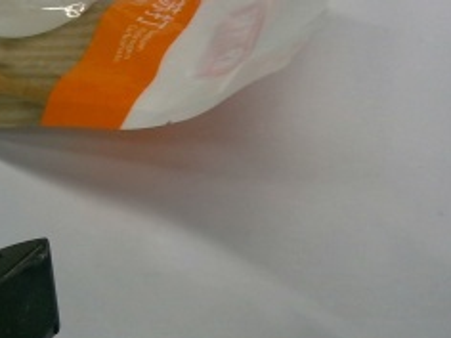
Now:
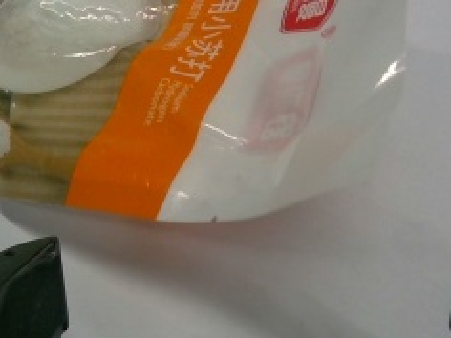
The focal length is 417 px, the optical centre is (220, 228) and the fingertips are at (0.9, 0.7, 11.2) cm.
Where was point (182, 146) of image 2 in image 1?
[145, 75]
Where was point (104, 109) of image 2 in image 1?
[77, 50]
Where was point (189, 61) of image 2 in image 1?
[155, 14]
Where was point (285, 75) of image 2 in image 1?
[236, 22]
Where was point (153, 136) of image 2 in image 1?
[121, 69]
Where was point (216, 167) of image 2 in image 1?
[173, 89]
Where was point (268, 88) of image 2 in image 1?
[221, 32]
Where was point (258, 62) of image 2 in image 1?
[215, 13]
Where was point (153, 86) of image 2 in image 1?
[122, 31]
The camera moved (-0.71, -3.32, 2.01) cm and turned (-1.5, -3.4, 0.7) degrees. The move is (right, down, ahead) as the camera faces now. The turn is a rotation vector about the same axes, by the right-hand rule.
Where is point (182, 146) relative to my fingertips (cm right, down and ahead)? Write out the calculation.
In image 1: (145, 75)
Lens distortion: small
Corrected for the turn = (145, 75) rotated by (1.5, 3.4, -0.7) degrees = (168, 65)
Parallax in y = 65 - 146 = -81 px
Pixels from centre = 65 - 228 = -163 px
Depth = (focal length × move down - pixels from centre × move ahead) / parallax = (417 × (-3.32) - (-163) × 2.01) / (-81) = (-1384.44 - (-327.63)) / (-81) = -1056.81 / (-81) = 13.0 cm
Right of the camera = (x - centre x) × depth / focal length = (182 - 220) × 13.0 / 417 = -1.2 cm
Down from the camera = (y - centre y) × depth / focal length = (146 - 228) × 13.0 / 417 = -2.6 cm
From the fingertips = (right, down, depth) - fingertips = (-1.2, -2.6, 13.0) - (0.9, 0.7, 11.2) = (-2.1, -3.3, 1.8) cm
Between the fingers? no
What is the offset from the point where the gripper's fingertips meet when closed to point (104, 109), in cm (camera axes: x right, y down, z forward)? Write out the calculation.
In image 1: (77, 50)
Lens distortion: small
Corrected for the turn = (77, 50) rotated by (1.5, 3.4, -0.7) degrees = (100, 42)
Parallax in y = 42 - 109 = -67 px
Pixels from centre = 42 - 228 = -186 px
Depth = (focal length × move down - pixels from centre × move ahead) / parallax = (417 × (-3.32) - (-186) × 2.01) / (-67) = (-1384.44 - (-373.86)) / (-67) = -1010.58 / (-67) = 15.1 cm
Right of the camera = (x - centre x) × depth / focal length = (104 - 220) × 15.1 / 417 = -4.2 cm
Down from the camera = (y - centre y) × depth / focal length = (109 - 228) × 15.1 / 417 = -4.3 cm
From the fingertips = (right, down, depth) - fingertips = (-4.2, -4.3, 15.1) - (0.9, 0.7, 11.2) = (-5.1, -5.0, 3.9) cm
Between the fingers? no
